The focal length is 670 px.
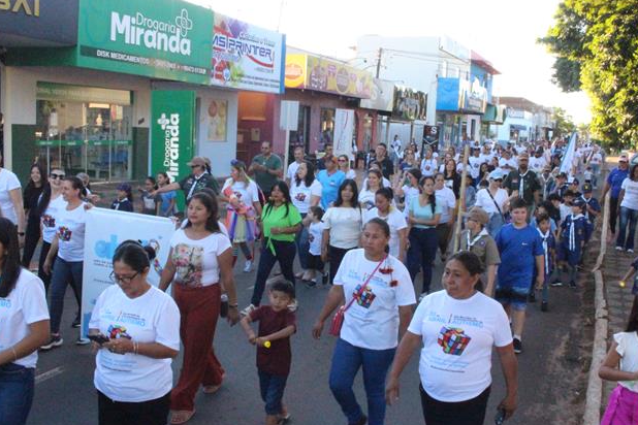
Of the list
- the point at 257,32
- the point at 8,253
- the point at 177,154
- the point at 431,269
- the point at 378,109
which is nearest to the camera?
the point at 8,253

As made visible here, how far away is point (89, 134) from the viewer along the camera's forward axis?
16231mm

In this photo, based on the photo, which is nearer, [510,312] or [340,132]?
[510,312]

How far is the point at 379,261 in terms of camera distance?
15.7ft

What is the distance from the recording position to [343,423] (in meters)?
5.38

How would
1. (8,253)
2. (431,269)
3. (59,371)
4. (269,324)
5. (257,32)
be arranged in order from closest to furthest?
(8,253), (269,324), (59,371), (431,269), (257,32)

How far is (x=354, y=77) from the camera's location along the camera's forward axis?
3017cm

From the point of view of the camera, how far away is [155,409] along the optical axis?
146 inches

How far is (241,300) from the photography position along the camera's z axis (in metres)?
8.77

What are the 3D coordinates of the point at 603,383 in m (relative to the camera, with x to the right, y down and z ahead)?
(2.69, 1.61, 6.23)

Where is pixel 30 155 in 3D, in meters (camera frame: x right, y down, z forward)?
(-5.98, -1.19, 14.32)

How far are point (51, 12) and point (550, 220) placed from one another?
9.47m

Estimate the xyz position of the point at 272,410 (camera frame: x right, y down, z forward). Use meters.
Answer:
(-0.33, 1.40, 4.79)

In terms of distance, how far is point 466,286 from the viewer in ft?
12.2

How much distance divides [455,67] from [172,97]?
48.2 metres

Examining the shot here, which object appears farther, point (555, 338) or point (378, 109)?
point (378, 109)

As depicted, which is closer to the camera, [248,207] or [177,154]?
[248,207]

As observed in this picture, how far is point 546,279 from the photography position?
920 cm

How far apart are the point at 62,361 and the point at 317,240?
4.14 m

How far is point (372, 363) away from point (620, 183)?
11880mm

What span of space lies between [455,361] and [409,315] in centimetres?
97

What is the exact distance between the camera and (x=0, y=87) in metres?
13.7

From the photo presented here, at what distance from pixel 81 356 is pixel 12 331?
308 cm
